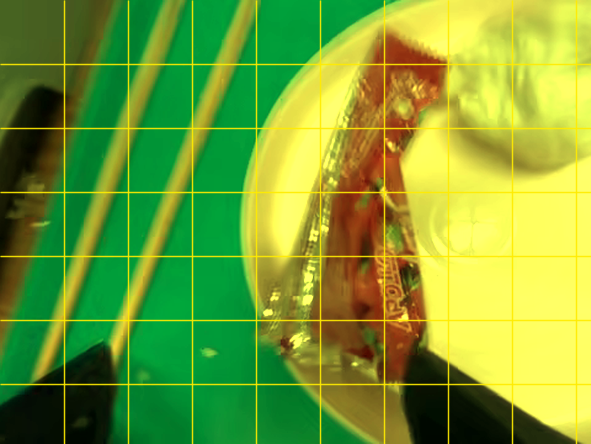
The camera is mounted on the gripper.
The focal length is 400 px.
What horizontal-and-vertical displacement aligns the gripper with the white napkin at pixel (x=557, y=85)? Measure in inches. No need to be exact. 4 to the right, then 2 up
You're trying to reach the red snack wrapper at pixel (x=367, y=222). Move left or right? right
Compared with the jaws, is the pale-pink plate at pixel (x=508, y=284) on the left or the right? right
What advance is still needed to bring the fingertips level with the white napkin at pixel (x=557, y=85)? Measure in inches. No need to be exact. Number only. 2
